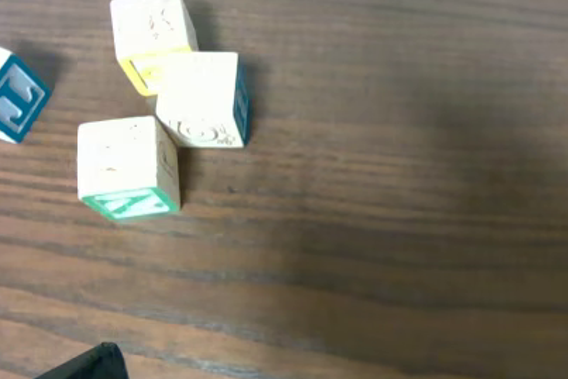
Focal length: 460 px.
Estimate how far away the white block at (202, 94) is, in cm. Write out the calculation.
Real span ≈ 3.9 cm
Edges: (202, 52), (202, 147)
Apparent span = 147 - 52 = 95 px
Distance from the camera = focal length × real span / apparent span = 460 × 3.9 / 95 = 18.9 cm
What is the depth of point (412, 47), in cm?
22.8
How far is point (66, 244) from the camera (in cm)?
19.0
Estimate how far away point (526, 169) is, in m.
0.209
